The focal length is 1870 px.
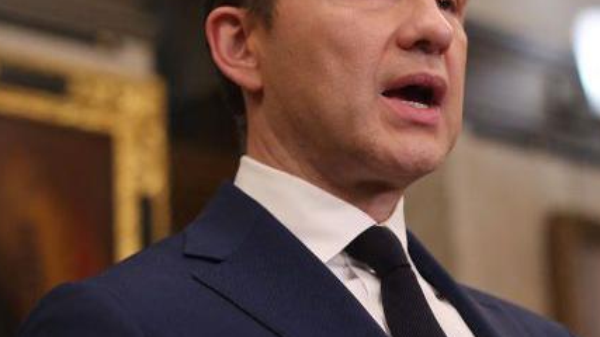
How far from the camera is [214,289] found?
1955 millimetres

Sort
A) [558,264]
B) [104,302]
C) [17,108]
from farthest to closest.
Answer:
[558,264] → [17,108] → [104,302]

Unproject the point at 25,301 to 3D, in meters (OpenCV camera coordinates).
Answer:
(-0.80, 0.39, 5.57)

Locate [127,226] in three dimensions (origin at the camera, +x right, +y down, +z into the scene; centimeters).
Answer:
(-54, 18, 589)

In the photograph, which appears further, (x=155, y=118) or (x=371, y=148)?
(x=155, y=118)

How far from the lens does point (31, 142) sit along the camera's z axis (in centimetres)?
570

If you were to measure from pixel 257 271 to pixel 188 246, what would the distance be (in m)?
0.09

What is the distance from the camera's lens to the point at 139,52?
610 cm

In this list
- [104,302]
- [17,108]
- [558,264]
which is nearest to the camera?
[104,302]

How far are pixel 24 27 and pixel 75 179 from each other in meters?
0.48

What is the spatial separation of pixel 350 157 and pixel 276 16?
23 centimetres

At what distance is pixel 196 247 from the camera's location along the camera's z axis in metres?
2.03

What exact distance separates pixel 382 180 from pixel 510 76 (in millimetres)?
5560

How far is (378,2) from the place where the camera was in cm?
215

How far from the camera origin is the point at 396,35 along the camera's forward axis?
212cm

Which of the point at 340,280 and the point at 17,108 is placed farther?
the point at 17,108

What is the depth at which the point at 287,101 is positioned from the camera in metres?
2.17

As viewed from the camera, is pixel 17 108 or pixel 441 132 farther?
pixel 17 108

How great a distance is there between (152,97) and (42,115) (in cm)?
40

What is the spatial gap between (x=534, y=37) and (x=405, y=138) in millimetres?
5796

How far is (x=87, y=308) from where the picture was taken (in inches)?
73.3

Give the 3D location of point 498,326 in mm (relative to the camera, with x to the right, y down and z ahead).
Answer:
(230, 183, 2162)

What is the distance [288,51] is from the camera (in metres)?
2.18
